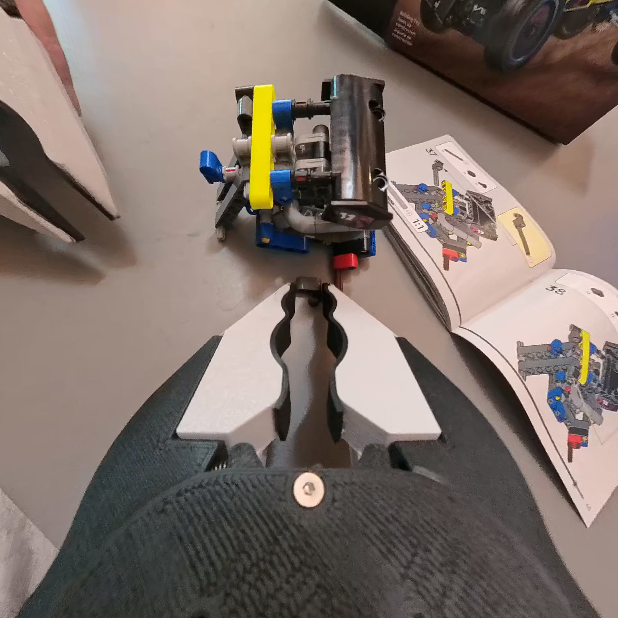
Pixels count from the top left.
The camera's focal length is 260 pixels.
pixel (449, 317) depth from viewpoint ... 161 mm.
viewer distance to pixel (327, 36) ... 225 mm.
measured depth of pixel (49, 244) ... 138 mm.
depth reading for pixel (317, 164) ... 107 mm.
depth of pixel (186, 185) ... 162 mm.
line length pixel (49, 244) to pixel (449, 317) ... 230 mm.
